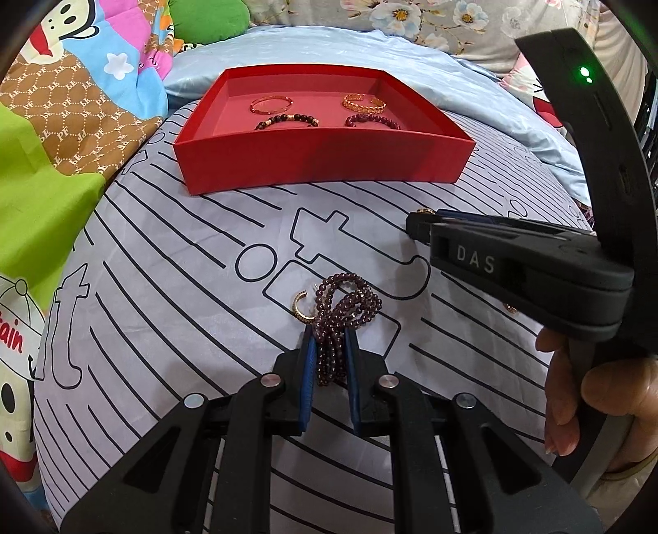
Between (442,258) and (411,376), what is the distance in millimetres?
67

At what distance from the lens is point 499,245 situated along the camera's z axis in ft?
0.213

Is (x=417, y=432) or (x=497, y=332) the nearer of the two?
(x=417, y=432)

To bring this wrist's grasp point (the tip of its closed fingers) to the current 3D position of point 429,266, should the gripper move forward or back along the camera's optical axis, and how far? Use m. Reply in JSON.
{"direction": "forward", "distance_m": 0.028}

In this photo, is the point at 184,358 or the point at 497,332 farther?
the point at 497,332

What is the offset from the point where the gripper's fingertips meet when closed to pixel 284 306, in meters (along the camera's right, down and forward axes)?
(-0.024, -0.013, 0.004)

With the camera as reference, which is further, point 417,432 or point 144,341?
point 144,341

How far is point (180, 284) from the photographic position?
13.3 centimetres

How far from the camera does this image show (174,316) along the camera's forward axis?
0.122m

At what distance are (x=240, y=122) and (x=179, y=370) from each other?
261 mm

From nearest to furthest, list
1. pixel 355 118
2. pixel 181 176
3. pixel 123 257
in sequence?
pixel 123 257
pixel 181 176
pixel 355 118

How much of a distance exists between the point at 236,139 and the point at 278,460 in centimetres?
18.5

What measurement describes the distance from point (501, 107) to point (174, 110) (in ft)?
2.197

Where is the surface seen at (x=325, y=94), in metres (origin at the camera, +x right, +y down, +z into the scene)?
(-0.005, -0.255, 0.311)

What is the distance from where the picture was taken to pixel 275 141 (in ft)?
0.499

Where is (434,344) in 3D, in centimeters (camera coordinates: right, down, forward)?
(6.0, 4.4, 13.0)

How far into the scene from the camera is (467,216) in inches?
5.57

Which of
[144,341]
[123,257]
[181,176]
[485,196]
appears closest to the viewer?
[144,341]

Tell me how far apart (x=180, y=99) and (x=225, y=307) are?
38.7 cm

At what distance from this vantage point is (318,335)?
0.406 ft

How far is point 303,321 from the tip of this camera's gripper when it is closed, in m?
0.015

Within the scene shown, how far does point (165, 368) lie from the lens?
0.106m

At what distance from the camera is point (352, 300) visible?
137mm

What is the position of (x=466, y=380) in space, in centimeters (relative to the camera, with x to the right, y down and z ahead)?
(7.9, 6.5, 11.9)

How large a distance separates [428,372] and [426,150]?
6.37 inches

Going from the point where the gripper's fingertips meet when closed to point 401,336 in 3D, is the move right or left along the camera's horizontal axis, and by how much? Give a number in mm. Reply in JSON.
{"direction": "right", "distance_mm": 40}

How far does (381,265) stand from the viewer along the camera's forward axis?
15.5 centimetres
